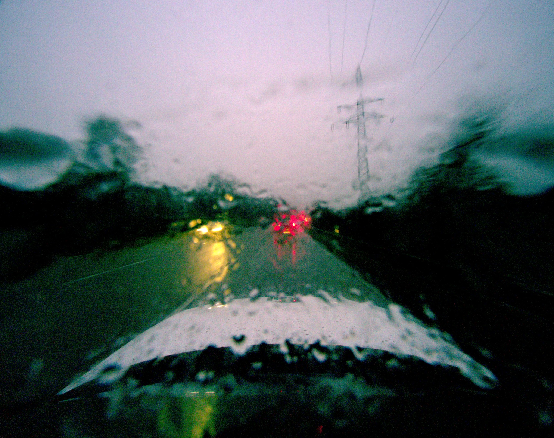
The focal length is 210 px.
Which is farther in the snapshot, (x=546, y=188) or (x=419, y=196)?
(x=419, y=196)

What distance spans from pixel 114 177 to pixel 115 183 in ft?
3.60

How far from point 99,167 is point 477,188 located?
72.6 feet

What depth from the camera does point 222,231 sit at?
61.1 feet

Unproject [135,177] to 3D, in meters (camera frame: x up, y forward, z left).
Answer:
(3.23, 16.91, 11.86)

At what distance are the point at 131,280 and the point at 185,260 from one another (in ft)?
8.44

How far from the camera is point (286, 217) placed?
15.7 metres

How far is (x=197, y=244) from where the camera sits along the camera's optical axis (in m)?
13.0

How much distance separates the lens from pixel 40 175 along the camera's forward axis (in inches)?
784

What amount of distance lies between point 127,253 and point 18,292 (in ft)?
18.4

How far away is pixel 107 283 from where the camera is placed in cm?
521

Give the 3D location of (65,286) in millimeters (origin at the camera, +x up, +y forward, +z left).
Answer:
(-1626, 4962, 5146)

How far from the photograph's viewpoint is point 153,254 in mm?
9446

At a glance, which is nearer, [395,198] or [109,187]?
[395,198]

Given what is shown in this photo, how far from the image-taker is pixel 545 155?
5836 mm

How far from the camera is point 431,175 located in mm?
9081

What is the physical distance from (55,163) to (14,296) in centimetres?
2815

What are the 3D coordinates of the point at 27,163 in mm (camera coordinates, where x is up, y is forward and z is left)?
(5567, 21432, 26218)

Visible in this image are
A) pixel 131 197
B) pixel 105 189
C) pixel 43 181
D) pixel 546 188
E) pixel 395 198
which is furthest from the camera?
pixel 43 181

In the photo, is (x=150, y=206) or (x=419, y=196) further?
(x=150, y=206)

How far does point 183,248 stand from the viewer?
37.4 ft

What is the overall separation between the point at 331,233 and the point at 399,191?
169 inches

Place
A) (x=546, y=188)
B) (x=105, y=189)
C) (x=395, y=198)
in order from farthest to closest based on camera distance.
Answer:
(x=105, y=189)
(x=395, y=198)
(x=546, y=188)
